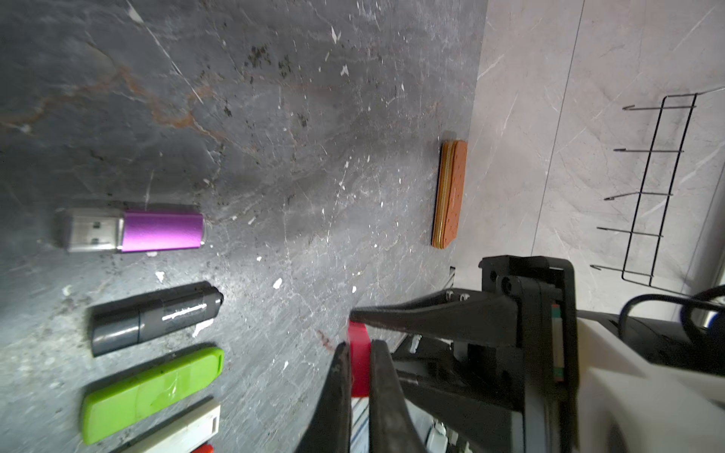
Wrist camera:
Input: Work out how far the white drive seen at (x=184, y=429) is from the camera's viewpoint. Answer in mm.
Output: 140 millimeters.
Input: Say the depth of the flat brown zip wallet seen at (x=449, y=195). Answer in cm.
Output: 46.6 centimeters.
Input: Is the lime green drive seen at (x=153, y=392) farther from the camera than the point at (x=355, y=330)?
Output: Yes.
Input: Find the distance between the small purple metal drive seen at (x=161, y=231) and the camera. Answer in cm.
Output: 11.6 centimeters.
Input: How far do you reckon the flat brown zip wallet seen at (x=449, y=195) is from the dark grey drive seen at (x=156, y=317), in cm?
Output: 43.9 centimeters.
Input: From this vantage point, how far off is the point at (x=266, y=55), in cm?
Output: 15.1 centimeters.
